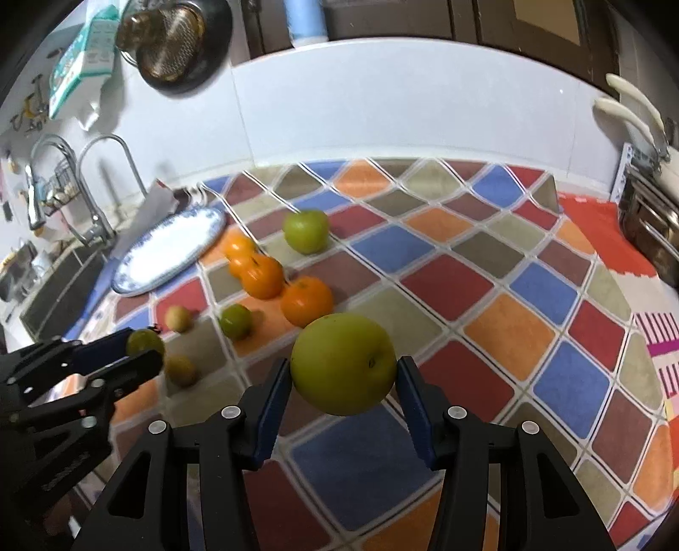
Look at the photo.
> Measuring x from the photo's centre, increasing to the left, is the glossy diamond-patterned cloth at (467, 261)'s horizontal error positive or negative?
Negative.
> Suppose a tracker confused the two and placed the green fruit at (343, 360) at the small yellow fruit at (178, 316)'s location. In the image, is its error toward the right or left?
Left.
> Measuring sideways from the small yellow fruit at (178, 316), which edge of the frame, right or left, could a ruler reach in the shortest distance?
Left.
